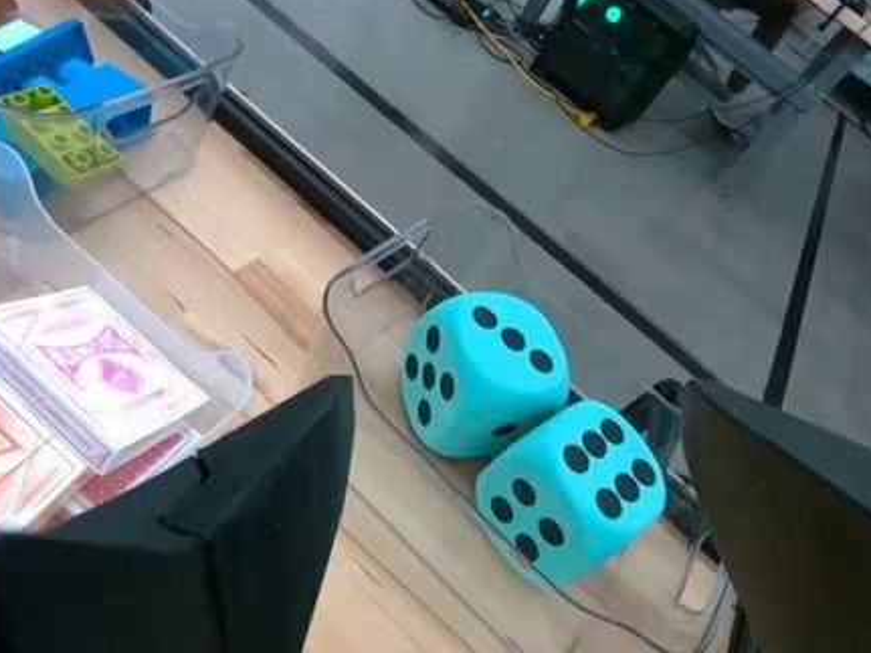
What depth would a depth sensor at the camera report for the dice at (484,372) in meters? about 0.376 metres
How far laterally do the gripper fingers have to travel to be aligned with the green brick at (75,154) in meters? left 0.234 metres
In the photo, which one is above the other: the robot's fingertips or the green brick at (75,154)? the green brick at (75,154)
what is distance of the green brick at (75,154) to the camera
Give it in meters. about 0.382 metres
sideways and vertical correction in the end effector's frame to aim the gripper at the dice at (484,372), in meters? right 0.004 metres, then down 0.120 metres
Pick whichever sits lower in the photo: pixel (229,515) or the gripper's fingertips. pixel (229,515)
